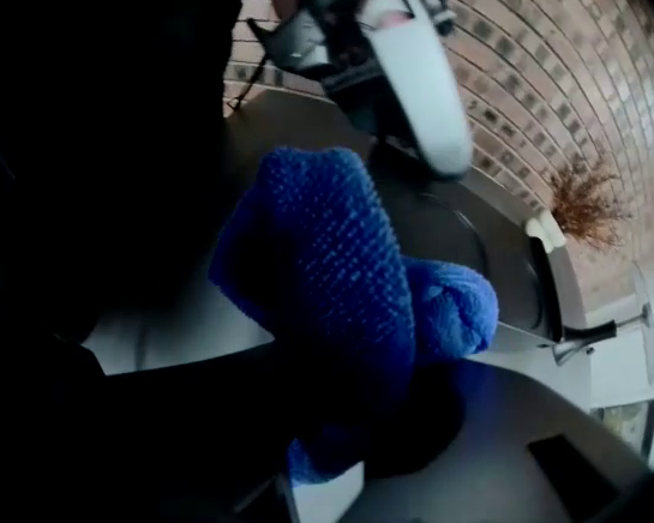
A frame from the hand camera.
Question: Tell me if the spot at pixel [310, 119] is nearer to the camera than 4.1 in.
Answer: no

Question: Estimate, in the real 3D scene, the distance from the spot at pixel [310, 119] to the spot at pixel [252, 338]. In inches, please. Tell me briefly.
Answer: About 13.1 in, straight-line.

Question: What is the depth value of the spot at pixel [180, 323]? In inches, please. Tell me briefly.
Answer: 4.8 in from the camera.

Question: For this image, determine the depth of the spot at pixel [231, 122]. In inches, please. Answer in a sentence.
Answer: It's roughly 8.7 in from the lens.

